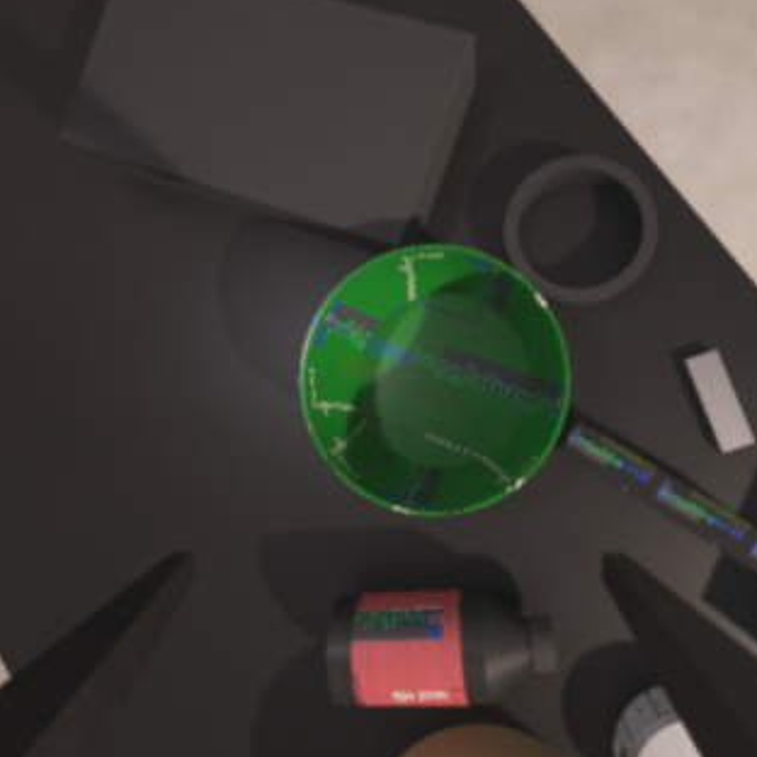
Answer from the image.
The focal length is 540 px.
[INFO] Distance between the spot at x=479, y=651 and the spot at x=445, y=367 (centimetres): 17.0 cm
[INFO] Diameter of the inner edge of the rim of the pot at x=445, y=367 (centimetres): 14.2 cm
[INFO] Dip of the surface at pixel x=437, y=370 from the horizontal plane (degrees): 0 degrees
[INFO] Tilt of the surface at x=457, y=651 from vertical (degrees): 72 degrees
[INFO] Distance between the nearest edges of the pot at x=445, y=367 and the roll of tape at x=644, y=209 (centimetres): 1.4 cm
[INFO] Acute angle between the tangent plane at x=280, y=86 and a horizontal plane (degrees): 0 degrees
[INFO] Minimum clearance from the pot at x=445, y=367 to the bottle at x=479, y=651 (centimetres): 6.1 cm
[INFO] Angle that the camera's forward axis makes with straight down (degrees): 11 degrees
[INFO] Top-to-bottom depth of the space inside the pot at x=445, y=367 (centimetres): 7.5 cm
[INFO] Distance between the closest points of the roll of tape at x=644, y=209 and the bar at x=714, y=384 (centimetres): 5.9 cm
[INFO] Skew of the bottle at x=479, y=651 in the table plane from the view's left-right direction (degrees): 5 degrees
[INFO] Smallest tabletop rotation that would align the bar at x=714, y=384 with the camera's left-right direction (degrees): 70 degrees
